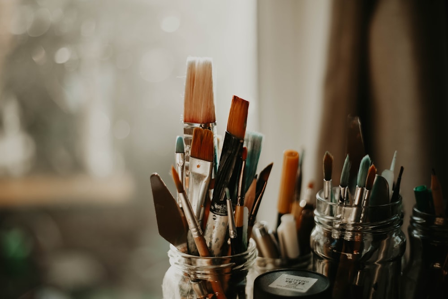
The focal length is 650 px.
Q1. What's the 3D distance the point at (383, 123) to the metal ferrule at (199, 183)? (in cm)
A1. Measured point to point, the point at (383, 123) and the metal ferrule at (199, 183) are 23.0 centimeters apart.

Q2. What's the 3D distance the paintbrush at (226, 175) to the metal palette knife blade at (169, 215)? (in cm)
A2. Measured point to point, the paintbrush at (226, 175) and the metal palette knife blade at (169, 215) are 5.7 centimeters apart.

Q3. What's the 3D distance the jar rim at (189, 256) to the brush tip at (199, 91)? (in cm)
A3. Measured point to point, the jar rim at (189, 256) and the brush tip at (199, 91) are 13.5 centimeters apart.

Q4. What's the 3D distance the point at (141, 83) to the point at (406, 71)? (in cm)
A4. Measured point to point, the point at (141, 83) and the point at (406, 71) are 32.7 centimeters apart.

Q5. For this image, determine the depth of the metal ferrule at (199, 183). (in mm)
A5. Relative to the camera, the metal ferrule at (199, 183) sits at a depth of 540 millimeters.

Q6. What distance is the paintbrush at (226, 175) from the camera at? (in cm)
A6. From the lens, the paintbrush at (226, 175) is about 53.9 centimeters away.

